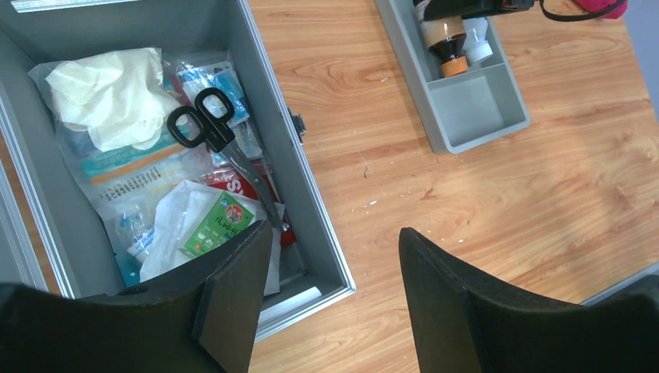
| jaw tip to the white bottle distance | 383 mm |
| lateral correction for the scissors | Left |
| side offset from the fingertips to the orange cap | Right 140 mm |
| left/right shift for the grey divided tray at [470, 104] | Right 176 mm |
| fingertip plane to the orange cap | 291 mm |
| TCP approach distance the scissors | 138 mm |
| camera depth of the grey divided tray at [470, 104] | 448 mm |
